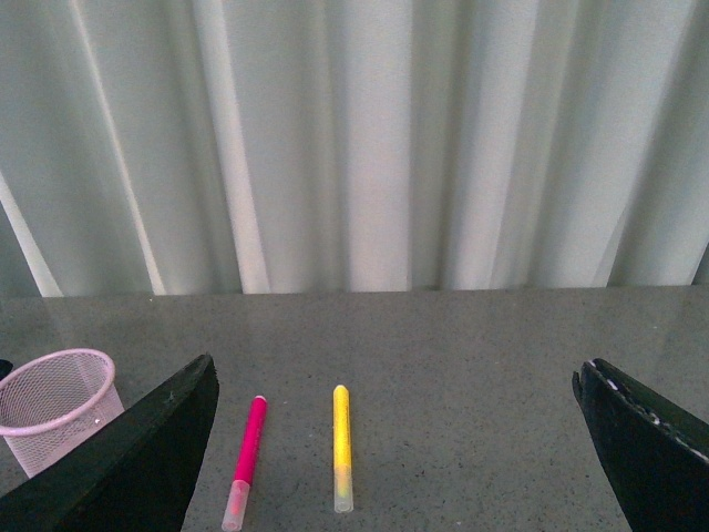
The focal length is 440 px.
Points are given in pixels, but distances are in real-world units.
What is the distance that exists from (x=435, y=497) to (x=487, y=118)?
1.390 ft

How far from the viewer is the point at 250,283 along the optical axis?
0.66 meters

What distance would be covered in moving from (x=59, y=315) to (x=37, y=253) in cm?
9.1

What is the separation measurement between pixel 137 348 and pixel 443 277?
0.44 metres

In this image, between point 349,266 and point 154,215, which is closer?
point 154,215

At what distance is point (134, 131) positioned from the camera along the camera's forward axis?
525 mm

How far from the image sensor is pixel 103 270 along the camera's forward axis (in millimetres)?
680

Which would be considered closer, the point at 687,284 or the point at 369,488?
the point at 369,488

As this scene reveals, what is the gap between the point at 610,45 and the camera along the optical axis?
505 mm

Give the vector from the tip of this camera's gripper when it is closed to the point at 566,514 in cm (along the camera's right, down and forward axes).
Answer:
(16.3, 17.4, 25.2)

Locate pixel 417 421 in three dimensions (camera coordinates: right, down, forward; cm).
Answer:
(6.2, 15.0, 43.9)

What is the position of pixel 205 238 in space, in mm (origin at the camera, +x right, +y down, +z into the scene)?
(-222, -48, 655)

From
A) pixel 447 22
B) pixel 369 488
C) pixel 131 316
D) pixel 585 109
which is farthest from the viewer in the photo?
pixel 131 316

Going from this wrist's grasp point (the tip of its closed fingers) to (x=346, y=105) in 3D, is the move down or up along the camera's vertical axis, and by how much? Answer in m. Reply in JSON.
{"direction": "up", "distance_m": 0.227}

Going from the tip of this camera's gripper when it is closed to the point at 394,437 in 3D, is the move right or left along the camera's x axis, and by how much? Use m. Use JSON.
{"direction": "right", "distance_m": 0.031}

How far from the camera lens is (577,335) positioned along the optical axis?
0.56 meters

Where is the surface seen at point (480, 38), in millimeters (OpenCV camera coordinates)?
(146, -271, 509)

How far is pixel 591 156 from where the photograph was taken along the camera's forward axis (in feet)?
1.85

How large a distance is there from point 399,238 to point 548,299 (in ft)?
0.76

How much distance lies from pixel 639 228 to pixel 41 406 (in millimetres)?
764

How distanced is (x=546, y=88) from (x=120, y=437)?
60.0 cm

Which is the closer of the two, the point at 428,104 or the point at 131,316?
the point at 428,104

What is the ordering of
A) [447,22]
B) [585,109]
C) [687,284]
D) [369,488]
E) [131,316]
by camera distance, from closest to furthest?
[369,488]
[447,22]
[585,109]
[131,316]
[687,284]

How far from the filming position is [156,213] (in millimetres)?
588

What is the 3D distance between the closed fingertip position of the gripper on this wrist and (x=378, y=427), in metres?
0.36

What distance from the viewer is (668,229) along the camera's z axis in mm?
628

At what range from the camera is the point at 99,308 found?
0.62 m
